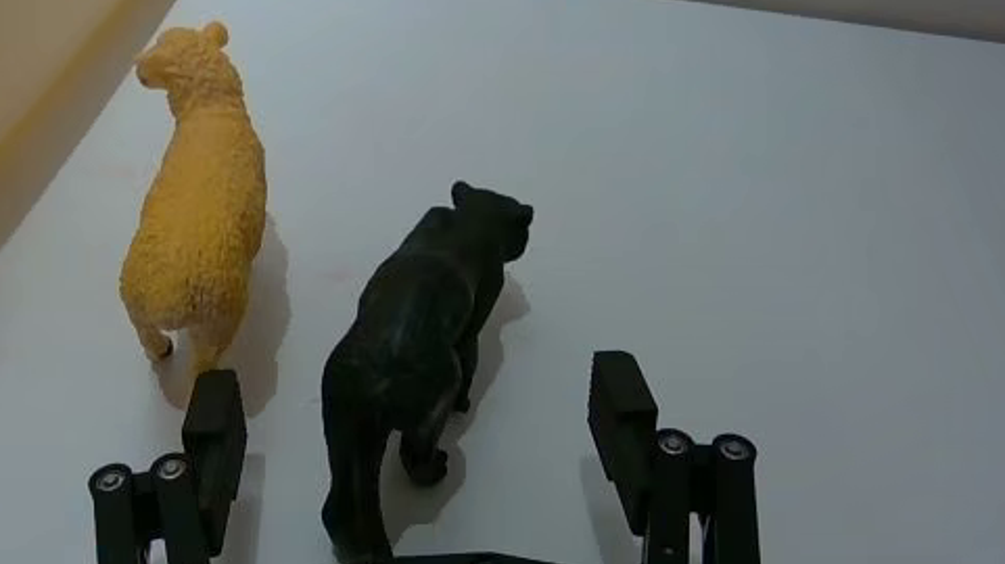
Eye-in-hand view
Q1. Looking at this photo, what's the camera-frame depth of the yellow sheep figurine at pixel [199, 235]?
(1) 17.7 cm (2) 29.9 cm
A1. 1

